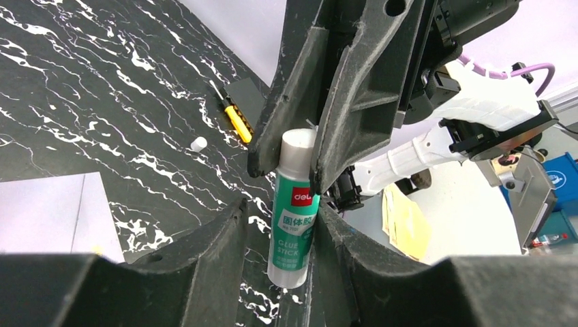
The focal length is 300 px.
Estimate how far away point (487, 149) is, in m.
0.43
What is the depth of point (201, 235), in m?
0.09
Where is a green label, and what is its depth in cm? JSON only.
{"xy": [296, 206], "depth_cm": 11.5}
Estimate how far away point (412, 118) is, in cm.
27.5
